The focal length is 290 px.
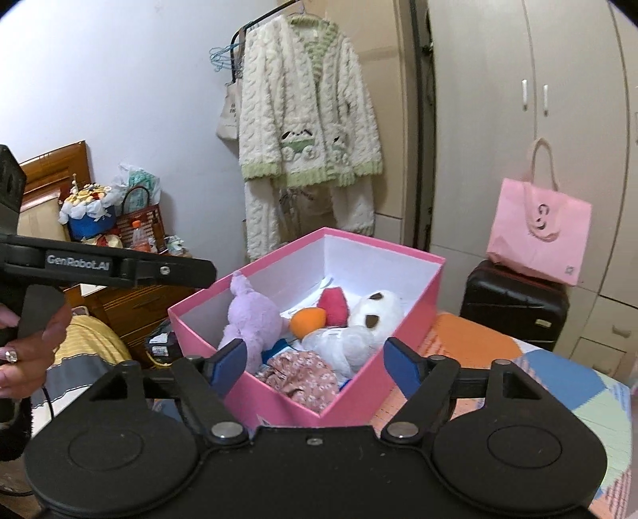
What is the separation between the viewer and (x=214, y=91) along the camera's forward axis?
1.24 m

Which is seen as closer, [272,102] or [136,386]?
[136,386]

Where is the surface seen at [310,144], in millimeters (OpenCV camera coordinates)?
(-11, -447, 930)

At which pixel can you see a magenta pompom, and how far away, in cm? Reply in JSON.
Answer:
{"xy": [333, 305], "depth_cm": 40.2}

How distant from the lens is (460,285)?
1053 millimetres

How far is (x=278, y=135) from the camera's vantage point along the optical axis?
884 millimetres

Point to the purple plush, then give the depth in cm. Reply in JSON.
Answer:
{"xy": [249, 315], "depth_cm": 32.2}

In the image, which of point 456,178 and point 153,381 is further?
point 456,178

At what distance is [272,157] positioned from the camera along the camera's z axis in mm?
867

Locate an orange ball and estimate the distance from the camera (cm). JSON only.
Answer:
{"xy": [307, 321], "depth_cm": 37.5}

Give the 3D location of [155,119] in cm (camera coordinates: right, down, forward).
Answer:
(-74.1, -73.8, 110.6)

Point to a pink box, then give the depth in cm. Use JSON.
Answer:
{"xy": [359, 395], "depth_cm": 22.5}

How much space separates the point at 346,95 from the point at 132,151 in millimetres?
971

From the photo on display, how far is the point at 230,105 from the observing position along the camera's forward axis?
1246 mm

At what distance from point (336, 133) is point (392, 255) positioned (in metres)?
0.77

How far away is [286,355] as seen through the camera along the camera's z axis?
0.884ft

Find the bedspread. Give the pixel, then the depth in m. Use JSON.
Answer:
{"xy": [558, 383], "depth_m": 0.283}

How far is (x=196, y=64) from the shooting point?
3.620ft

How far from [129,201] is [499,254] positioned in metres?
1.40

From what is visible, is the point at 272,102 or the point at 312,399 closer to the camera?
the point at 312,399

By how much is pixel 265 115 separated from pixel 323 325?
728 mm

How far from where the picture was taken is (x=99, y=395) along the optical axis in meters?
0.06
